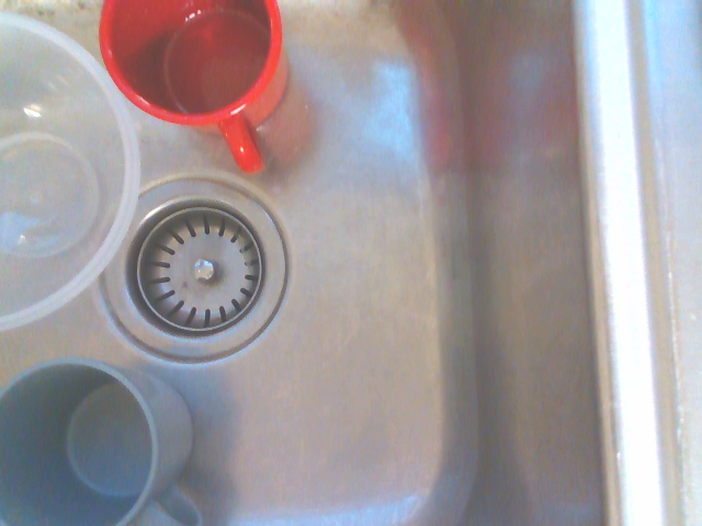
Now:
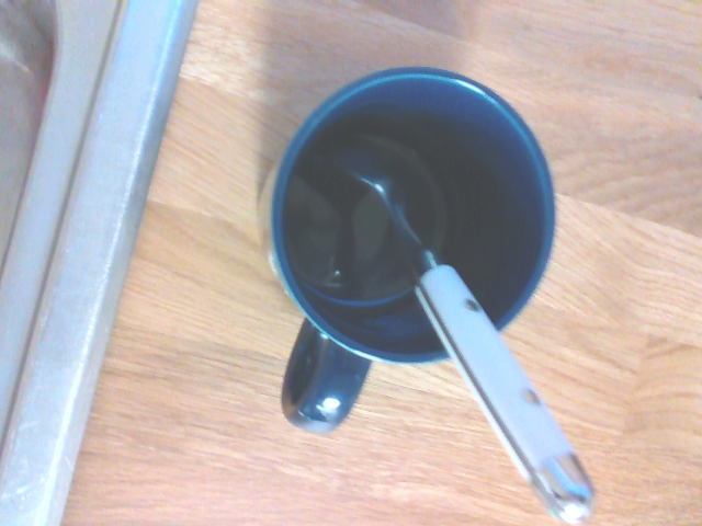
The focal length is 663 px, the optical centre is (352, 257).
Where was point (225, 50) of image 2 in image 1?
out of view
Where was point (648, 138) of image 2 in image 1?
out of view
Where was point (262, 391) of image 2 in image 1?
out of view
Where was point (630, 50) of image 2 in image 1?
out of view
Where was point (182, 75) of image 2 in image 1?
out of view
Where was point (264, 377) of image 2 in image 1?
out of view
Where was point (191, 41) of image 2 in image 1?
out of view
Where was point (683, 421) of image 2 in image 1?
out of view
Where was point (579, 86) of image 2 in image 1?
out of view
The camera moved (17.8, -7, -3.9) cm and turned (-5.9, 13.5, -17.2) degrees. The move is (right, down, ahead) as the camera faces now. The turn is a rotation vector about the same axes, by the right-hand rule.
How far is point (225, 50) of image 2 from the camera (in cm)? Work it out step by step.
Match in image 1: out of view, so can't triangulate
Estimated depth: about 26.5 cm
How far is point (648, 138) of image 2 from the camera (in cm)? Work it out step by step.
Match in image 1: out of view, so can't triangulate
Estimated depth: about 30.2 cm
